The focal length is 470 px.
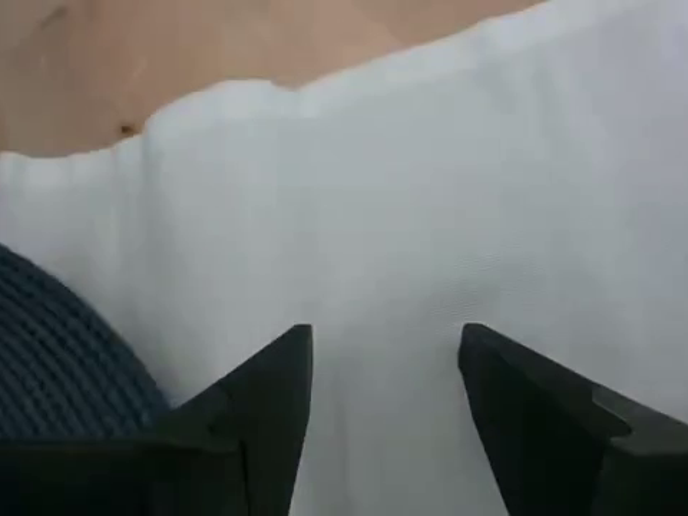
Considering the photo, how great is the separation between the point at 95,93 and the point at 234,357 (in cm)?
13.0

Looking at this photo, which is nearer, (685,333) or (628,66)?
(685,333)

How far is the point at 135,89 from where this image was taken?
0.584 feet

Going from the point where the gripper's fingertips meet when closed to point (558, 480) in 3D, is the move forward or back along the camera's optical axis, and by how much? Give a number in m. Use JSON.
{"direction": "back", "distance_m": 0.042}

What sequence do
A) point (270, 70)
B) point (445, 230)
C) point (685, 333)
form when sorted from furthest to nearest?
point (270, 70) > point (445, 230) > point (685, 333)

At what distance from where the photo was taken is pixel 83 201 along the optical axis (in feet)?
0.539

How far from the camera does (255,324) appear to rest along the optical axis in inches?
5.04

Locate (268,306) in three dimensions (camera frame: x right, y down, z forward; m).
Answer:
(-0.021, 0.013, 0.129)

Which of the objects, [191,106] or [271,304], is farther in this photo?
[191,106]

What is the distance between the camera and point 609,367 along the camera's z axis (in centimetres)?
10.0

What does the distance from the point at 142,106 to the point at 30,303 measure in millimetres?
81

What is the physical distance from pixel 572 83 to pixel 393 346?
3.41 inches

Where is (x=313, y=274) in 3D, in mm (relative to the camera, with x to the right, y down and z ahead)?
(-9, 5, 129)

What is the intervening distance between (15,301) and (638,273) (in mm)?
174

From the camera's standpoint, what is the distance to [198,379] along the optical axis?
126mm

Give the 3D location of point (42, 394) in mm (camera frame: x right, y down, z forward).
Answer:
(-86, 39, 129)

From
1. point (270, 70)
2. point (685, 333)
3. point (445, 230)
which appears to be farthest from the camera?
point (270, 70)

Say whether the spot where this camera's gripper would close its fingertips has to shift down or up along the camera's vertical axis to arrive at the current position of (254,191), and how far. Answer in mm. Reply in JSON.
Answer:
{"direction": "up", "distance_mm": 40}

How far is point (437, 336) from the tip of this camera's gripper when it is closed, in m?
0.014

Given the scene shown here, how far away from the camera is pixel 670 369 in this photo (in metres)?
0.097

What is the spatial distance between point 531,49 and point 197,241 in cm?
11.5

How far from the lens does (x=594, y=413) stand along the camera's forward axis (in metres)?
0.064

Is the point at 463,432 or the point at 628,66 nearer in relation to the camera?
the point at 463,432

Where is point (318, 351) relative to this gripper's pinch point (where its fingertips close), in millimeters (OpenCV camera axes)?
(-16, 5, 11)

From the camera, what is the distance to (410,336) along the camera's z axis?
0.115 meters

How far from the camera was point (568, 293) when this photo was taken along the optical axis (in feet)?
0.355

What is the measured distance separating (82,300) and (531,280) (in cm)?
12.4
